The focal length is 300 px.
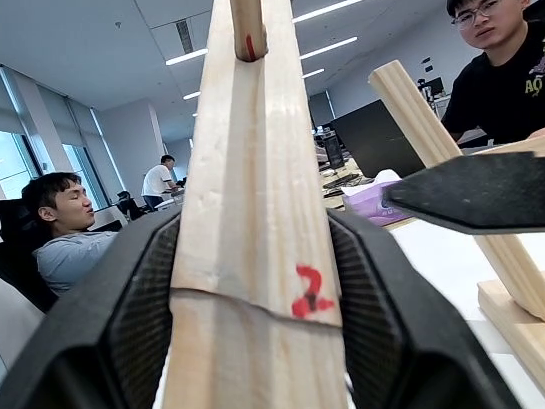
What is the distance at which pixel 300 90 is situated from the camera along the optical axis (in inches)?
4.16

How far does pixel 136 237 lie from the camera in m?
0.07

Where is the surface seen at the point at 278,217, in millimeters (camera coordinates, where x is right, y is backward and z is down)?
(1, -78, 3)

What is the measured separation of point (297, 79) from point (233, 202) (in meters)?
0.05

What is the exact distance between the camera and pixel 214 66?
0.376ft

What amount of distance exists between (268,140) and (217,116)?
21 millimetres

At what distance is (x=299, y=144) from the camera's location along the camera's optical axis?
92mm

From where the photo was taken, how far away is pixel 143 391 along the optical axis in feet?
0.20

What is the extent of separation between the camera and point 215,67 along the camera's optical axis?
0.375ft

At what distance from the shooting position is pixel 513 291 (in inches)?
9.14

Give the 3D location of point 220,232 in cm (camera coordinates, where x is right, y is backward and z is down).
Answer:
(-1.4, -7.8, 0.7)

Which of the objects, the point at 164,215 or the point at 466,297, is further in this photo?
the point at 466,297

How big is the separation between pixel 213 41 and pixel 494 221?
123 mm

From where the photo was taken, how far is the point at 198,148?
9.5cm

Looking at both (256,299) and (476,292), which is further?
(476,292)

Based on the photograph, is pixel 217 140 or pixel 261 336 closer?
pixel 261 336

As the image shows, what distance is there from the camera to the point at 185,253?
0.07 m

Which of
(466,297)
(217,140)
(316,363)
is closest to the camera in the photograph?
(316,363)

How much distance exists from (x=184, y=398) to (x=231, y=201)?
0.154ft

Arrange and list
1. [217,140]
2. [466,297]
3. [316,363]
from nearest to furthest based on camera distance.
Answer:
1. [316,363]
2. [217,140]
3. [466,297]

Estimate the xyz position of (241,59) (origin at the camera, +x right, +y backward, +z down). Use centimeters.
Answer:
(-1.2, -11.2, -5.4)

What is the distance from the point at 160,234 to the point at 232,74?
69 millimetres

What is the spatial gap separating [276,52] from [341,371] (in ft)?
0.35
